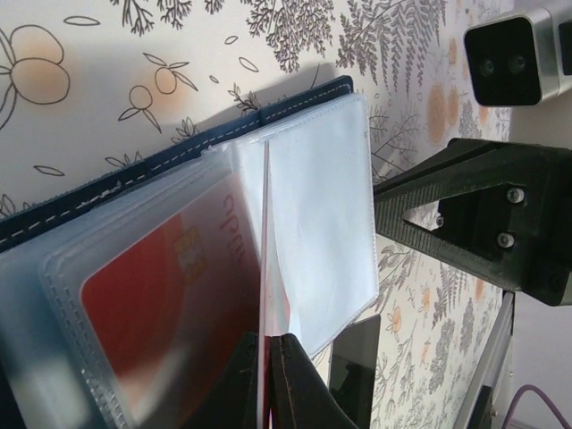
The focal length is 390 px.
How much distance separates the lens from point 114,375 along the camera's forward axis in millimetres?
81

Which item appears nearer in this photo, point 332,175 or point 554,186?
point 332,175

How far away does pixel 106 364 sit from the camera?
80 mm

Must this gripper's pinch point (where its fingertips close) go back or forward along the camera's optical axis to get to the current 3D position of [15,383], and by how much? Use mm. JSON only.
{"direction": "back", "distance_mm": 23}

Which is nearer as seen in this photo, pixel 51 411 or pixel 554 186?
pixel 51 411

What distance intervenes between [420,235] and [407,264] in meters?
0.08

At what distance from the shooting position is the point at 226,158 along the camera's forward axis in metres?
0.11

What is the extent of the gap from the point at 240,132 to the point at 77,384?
0.259ft

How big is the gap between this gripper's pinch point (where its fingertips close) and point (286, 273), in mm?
40

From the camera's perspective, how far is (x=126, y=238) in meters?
0.08

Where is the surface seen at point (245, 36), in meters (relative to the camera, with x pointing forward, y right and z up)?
(0.118, -0.013, 0.055)

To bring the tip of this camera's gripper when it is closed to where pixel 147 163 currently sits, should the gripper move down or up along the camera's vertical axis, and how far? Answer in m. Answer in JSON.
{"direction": "up", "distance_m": 0.047}

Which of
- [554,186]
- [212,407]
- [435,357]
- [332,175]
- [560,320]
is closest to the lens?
[212,407]

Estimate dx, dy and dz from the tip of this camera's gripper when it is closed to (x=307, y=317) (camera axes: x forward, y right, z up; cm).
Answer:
(4.6, 1.1, -0.3)

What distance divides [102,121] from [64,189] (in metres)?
0.02

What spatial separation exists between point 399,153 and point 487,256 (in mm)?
73

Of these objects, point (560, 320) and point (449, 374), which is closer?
point (449, 374)

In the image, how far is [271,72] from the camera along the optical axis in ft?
0.42

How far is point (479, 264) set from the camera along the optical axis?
0.18 meters

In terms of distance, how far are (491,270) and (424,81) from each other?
0.414 feet

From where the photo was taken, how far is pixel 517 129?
21.7cm

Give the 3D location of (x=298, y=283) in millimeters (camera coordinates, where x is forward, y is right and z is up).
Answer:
(137, 4, -24)

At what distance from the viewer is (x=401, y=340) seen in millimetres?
255

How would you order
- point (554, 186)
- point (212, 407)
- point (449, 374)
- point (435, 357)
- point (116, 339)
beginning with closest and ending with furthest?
1. point (212, 407)
2. point (116, 339)
3. point (554, 186)
4. point (435, 357)
5. point (449, 374)

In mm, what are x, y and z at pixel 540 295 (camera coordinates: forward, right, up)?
(179, 113, -36)

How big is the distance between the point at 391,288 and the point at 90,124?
0.641 ft

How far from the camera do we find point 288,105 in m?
0.14
